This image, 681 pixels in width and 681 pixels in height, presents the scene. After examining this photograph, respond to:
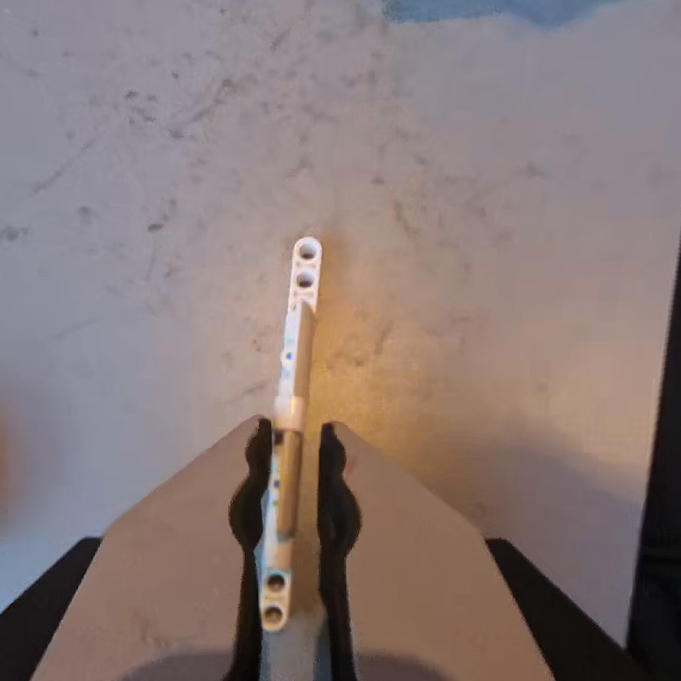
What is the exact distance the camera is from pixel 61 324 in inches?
6.51

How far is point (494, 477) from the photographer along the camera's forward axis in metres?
0.157

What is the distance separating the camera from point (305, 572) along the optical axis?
0.477ft

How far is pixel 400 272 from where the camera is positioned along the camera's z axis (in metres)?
0.176

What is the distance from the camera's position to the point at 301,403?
0.489ft
